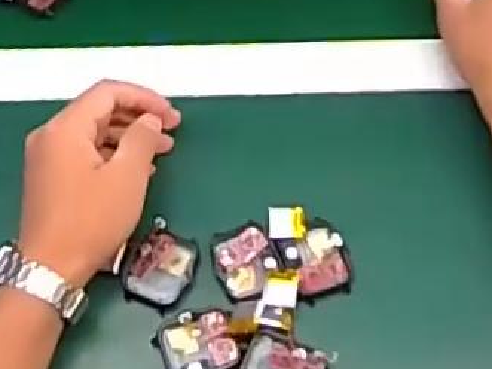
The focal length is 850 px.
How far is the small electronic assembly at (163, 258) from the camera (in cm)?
51.5
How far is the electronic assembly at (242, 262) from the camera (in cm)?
51.5
